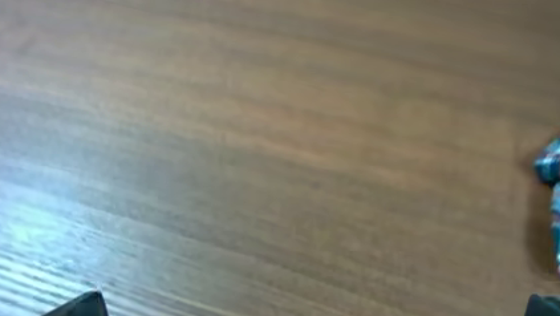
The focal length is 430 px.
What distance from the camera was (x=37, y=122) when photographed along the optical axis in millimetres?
349

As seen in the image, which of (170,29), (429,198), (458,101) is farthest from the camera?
(170,29)

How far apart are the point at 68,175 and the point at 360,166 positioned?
202mm

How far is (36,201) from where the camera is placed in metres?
0.296

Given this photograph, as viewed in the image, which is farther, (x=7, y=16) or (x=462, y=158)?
(x=7, y=16)

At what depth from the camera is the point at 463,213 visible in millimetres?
277

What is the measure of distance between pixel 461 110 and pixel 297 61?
0.499ft

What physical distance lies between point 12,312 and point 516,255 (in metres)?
0.290

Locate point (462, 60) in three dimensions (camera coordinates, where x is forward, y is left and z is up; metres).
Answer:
(0.396, -0.175, 0.094)

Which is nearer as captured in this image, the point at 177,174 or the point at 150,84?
the point at 177,174

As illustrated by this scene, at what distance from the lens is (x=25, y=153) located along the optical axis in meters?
0.326

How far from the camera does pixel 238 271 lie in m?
0.255

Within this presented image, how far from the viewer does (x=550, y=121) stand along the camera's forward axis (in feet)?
1.098

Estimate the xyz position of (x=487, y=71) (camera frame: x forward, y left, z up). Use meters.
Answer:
(0.384, -0.195, 0.081)

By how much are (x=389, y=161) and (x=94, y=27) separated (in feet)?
1.052

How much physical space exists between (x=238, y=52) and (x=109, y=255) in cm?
22.1

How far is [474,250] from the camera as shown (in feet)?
0.845

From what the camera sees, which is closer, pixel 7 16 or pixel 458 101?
pixel 458 101

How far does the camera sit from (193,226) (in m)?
0.278

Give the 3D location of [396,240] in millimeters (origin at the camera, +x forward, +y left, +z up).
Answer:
(265, -73, -52)

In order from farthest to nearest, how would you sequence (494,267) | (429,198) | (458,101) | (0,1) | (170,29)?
(0,1), (170,29), (458,101), (429,198), (494,267)

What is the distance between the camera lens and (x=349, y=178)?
0.300m

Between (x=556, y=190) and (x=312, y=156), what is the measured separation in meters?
0.167
